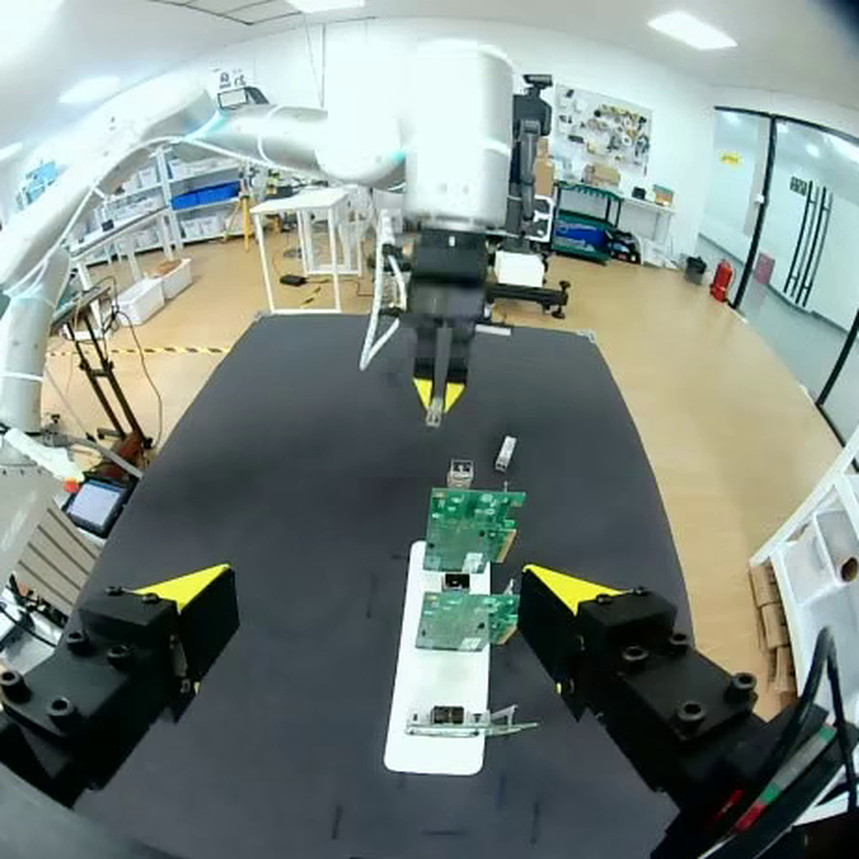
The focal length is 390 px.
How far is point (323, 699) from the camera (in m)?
0.277
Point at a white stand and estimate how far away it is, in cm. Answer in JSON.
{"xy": [431, 675], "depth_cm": 29.1}
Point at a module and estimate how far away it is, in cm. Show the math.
Position in the image: (474, 526)
Endpoints: (427, 528), (515, 534)
Size in pixels = √((515 − 427)² + (534 − 528)²) = 88 px
Actual size ≈ 6.8 cm
Distance from the camera = focal length × actual size / size in pixels = 390 × 6.8 / 88 = 30.1 cm
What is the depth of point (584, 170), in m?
3.161
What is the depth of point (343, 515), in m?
0.421
